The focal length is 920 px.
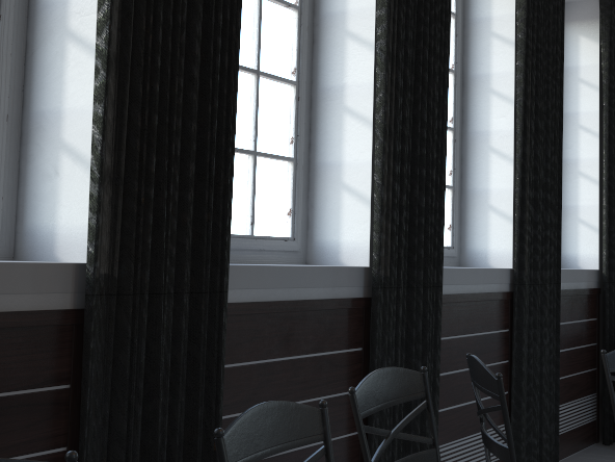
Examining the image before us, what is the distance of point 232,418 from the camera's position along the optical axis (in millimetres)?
3276

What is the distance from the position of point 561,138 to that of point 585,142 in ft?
3.35

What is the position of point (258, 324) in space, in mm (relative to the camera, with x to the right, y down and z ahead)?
(-176, 335, 3387)

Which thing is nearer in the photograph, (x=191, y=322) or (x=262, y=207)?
(x=191, y=322)

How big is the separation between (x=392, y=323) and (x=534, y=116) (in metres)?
1.95

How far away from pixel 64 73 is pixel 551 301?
11.8ft

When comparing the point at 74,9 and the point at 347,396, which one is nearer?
the point at 74,9

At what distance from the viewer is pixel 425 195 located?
4243 millimetres

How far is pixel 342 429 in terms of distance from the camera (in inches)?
151

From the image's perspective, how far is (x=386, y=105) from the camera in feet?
13.0

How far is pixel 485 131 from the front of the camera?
17.6 feet

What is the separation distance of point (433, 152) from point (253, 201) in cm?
93

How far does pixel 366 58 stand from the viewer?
405cm

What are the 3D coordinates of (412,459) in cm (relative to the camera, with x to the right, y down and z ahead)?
(29, 62, 252)

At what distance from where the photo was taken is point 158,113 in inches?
113

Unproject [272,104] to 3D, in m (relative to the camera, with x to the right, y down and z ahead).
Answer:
(-0.15, -0.55, 4.02)

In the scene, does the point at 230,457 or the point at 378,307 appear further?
the point at 378,307

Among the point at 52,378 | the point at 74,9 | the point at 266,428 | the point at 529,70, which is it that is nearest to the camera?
the point at 266,428

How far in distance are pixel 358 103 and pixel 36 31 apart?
155 centimetres

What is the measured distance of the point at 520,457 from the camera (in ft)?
17.0

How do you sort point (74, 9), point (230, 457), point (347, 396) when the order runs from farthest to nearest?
point (347, 396) > point (74, 9) > point (230, 457)

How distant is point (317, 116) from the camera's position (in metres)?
4.19

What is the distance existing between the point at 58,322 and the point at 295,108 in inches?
69.9
